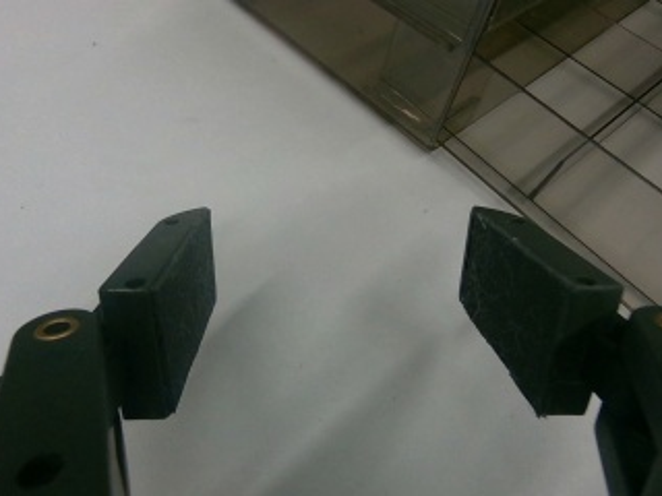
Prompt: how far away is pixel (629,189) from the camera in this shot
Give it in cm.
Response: 15.5 cm

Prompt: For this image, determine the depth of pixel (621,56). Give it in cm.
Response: 19.8 cm

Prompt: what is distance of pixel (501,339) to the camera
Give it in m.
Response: 0.089 m

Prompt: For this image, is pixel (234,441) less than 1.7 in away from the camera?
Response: No

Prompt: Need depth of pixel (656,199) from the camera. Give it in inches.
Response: 6.1 in

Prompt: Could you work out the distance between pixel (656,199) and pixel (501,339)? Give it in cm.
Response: 10.6 cm

